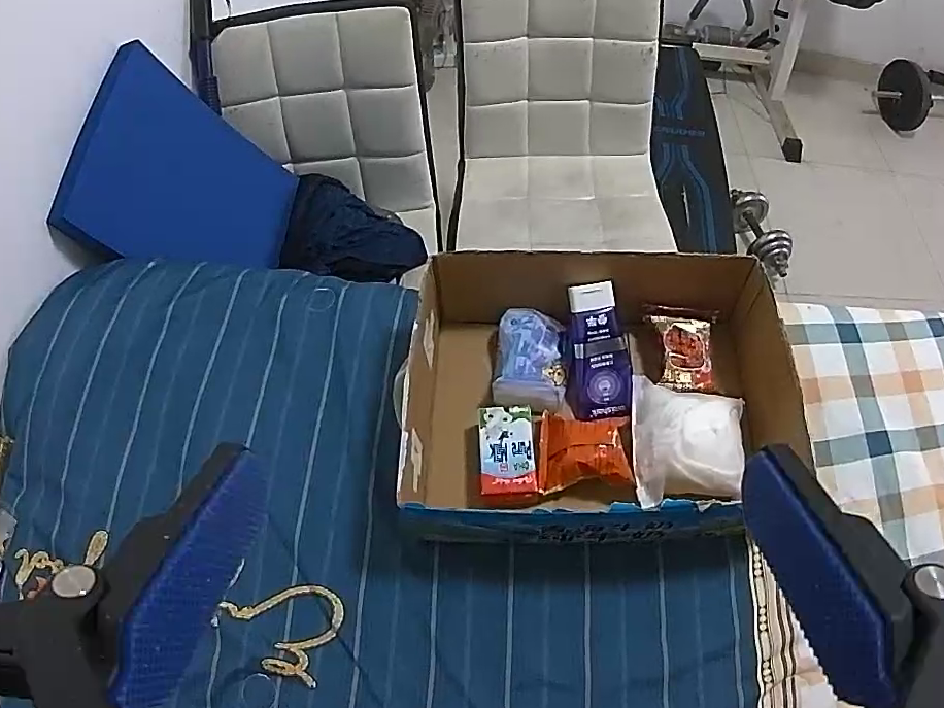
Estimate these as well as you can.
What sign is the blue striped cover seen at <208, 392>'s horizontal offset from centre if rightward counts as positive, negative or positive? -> Negative
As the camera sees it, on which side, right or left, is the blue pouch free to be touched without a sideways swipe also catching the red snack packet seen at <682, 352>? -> Left
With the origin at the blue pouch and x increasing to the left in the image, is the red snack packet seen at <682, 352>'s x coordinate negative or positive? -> Negative
